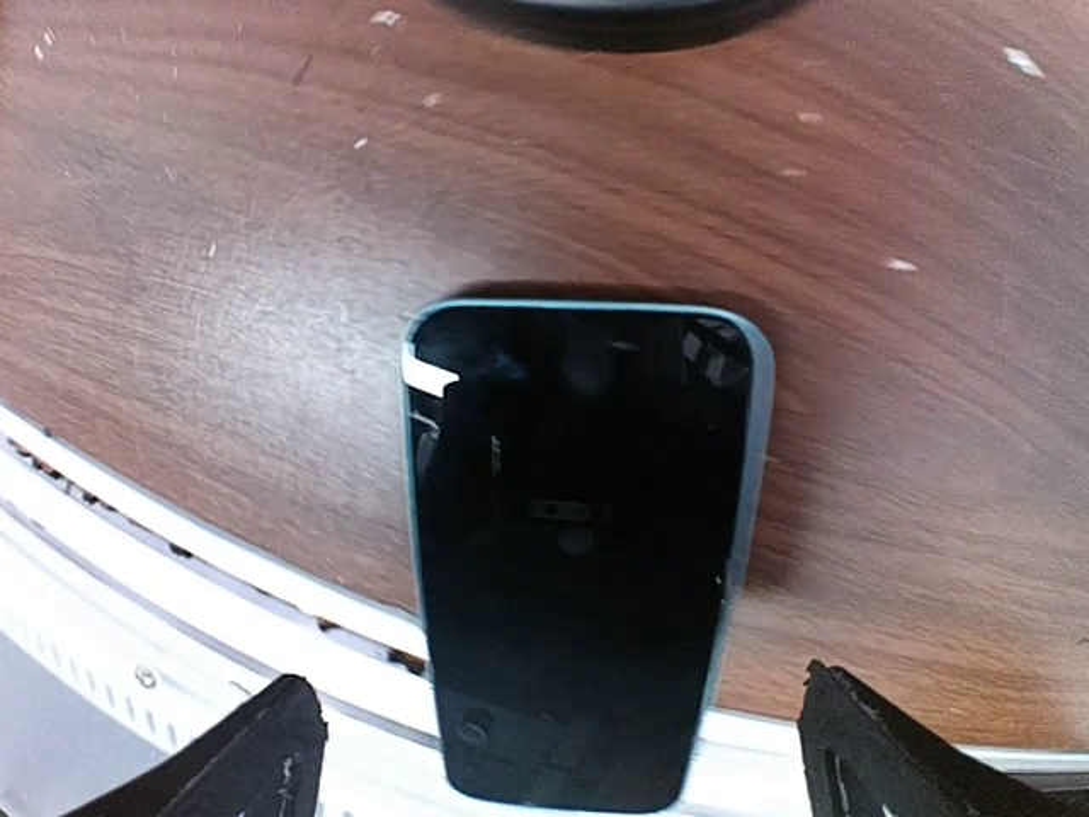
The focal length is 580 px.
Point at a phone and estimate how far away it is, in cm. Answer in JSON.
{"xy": [587, 438], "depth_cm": 11.4}
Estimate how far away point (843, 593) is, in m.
0.126
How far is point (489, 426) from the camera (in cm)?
11.5
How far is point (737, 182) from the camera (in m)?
0.105
